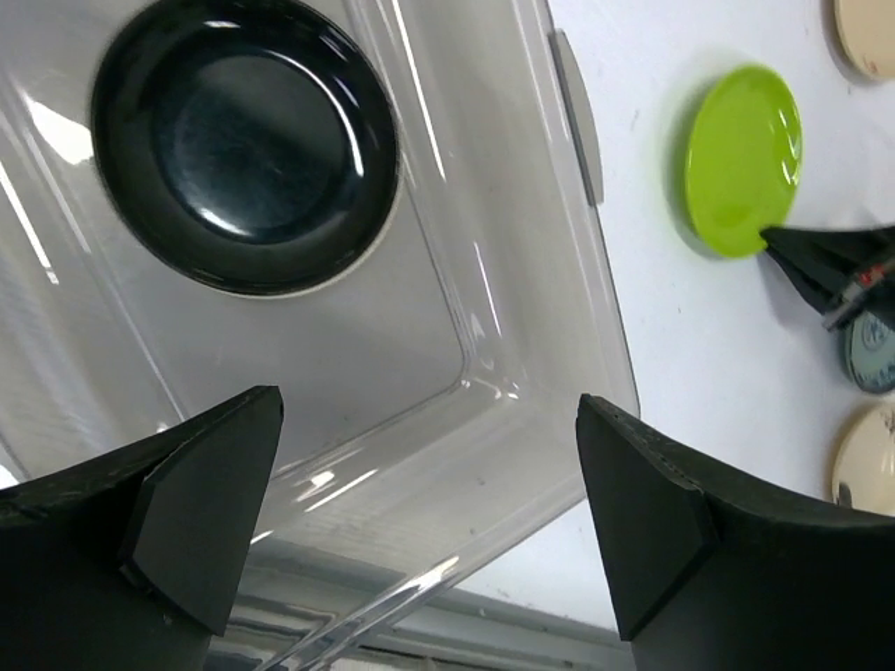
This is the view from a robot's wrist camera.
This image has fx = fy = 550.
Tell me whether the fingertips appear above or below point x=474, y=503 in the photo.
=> above
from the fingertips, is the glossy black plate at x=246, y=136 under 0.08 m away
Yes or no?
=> no
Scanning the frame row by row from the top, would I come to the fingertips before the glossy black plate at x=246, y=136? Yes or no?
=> no
